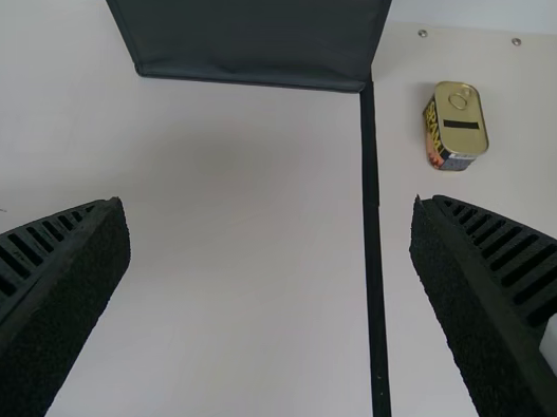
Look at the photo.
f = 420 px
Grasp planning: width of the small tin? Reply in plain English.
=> To grasp the small tin, the gripper must open about 6.5 cm.
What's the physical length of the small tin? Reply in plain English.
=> Physically, the small tin is about 10.5 cm in length.
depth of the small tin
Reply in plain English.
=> From where the picture was taken, the small tin is about 46.3 cm away.
